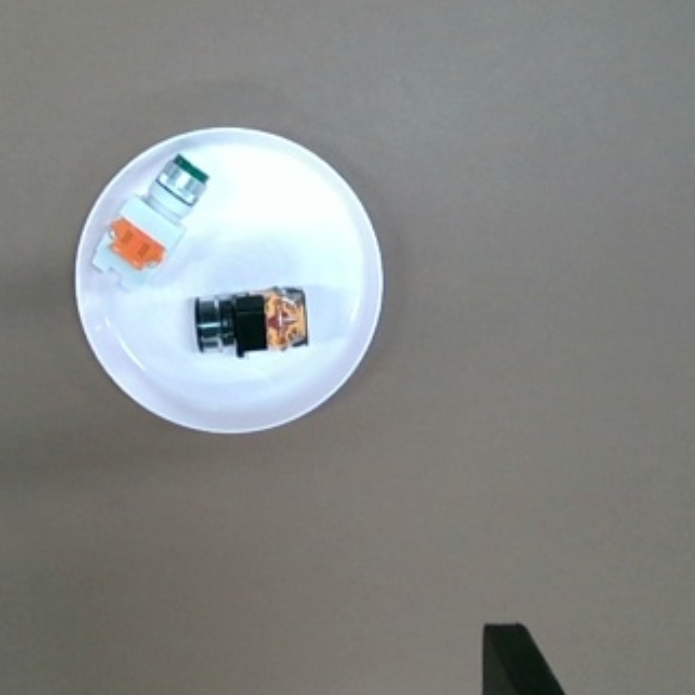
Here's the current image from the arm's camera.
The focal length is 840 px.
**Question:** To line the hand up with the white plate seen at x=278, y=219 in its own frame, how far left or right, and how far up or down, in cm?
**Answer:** Right 0.7 cm and up 9.0 cm.

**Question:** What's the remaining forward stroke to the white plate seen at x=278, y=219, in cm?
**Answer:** Roughly 35.9 cm.

